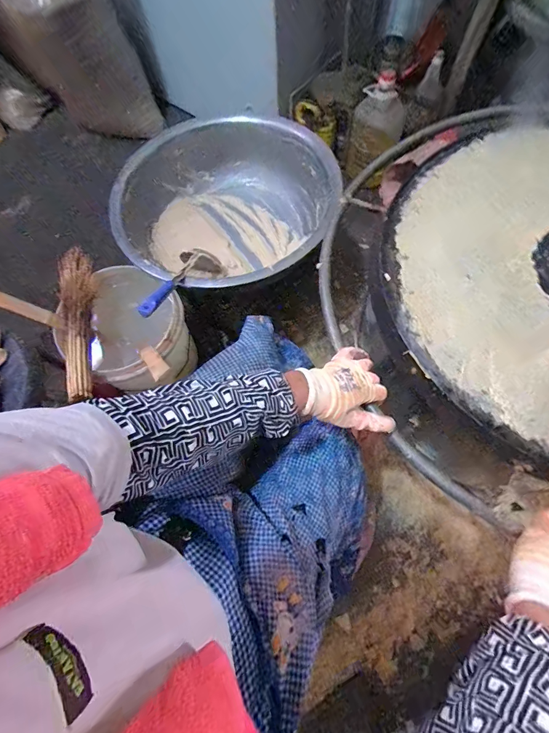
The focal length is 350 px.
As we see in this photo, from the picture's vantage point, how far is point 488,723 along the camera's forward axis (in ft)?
0.879

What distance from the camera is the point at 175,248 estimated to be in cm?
96.2

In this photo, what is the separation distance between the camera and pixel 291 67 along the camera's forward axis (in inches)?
47.08

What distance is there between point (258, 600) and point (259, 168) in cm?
107.2

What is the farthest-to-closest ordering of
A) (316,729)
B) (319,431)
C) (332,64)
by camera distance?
(332,64) → (316,729) → (319,431)

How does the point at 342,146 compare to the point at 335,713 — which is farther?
the point at 342,146

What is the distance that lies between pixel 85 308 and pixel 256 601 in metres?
0.647

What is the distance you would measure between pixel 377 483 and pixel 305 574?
554mm

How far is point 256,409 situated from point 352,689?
796 mm

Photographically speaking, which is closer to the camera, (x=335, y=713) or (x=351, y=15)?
(x=335, y=713)

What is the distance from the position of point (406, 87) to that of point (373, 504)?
49.69 inches

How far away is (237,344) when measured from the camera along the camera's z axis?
585 mm

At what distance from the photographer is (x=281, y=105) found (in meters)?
1.265

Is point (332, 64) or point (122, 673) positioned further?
point (332, 64)

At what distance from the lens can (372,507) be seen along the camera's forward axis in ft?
2.928

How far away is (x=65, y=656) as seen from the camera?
182mm

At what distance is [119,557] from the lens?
0.265 meters

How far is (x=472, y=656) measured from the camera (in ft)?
1.054

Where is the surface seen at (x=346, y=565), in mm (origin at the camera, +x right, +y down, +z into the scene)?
(150, 411, 720)

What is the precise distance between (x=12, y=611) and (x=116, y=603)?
68 mm

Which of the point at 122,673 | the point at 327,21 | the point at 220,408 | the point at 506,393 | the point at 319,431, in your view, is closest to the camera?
the point at 122,673

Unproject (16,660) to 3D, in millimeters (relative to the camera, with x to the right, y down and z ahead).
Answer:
(-127, 144, 171)

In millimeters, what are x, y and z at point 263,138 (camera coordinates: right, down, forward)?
(-31, -656, 1003)
